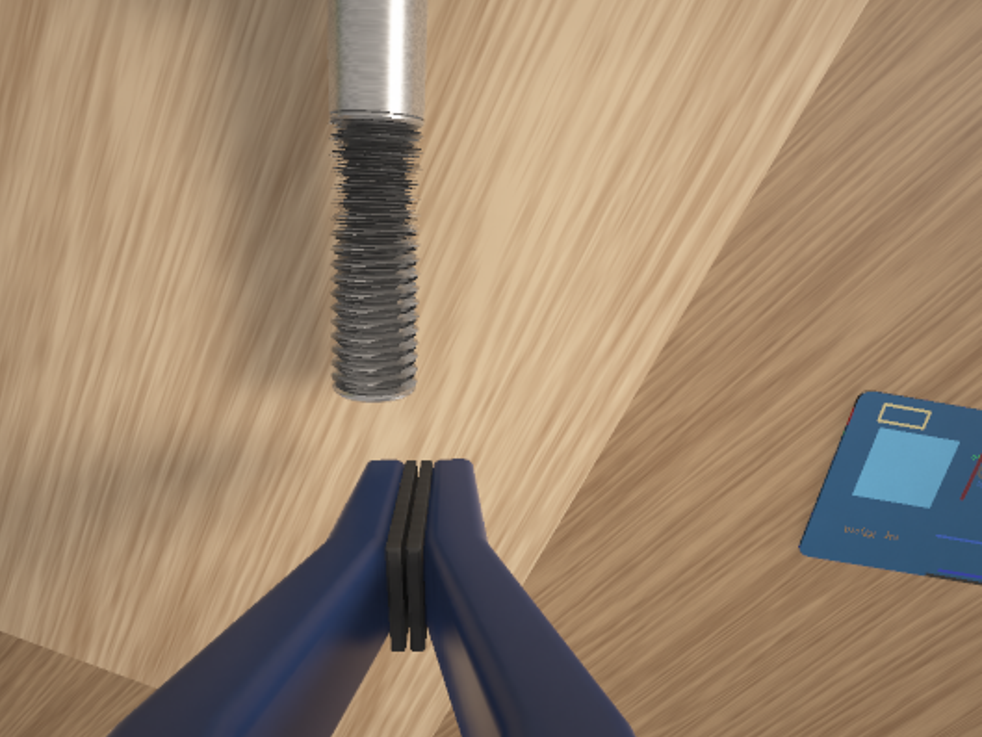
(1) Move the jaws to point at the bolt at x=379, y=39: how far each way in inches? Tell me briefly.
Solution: 0.3 inches left and 3.4 inches up.
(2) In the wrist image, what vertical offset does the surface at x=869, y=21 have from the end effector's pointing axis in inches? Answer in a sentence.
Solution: Move 3.9 inches up.
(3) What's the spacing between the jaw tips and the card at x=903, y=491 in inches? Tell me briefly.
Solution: Roughly 5.7 inches.
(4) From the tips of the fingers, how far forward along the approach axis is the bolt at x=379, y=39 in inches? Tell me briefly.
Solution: 0.5 inches from the fingertips.
